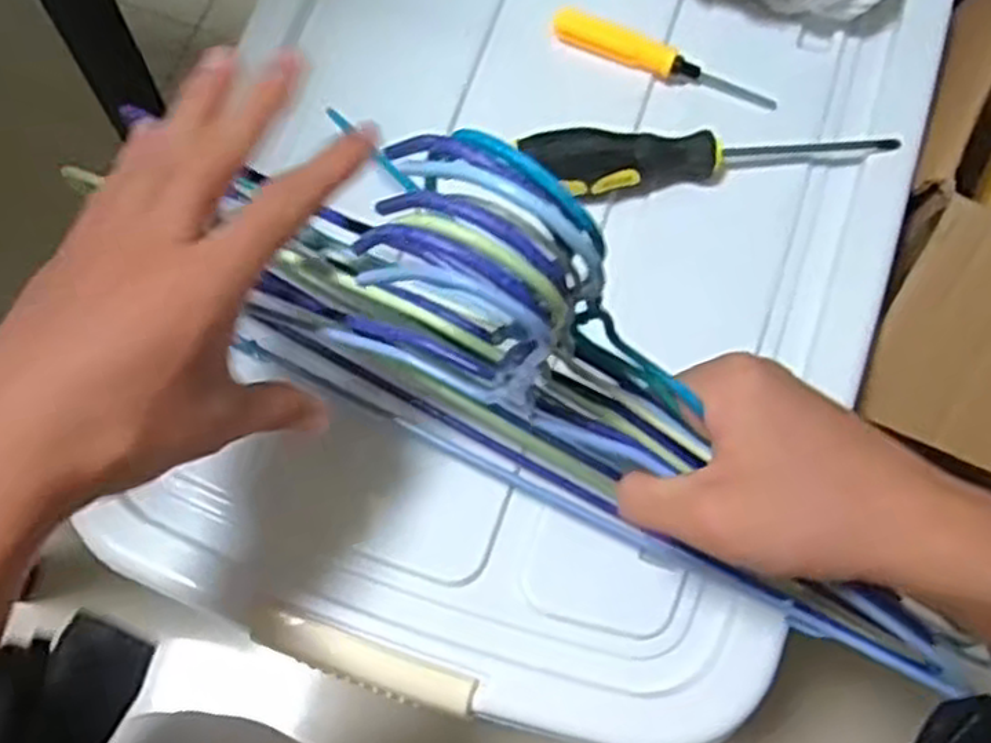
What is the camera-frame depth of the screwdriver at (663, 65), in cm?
51.0
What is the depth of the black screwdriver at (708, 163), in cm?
48.9
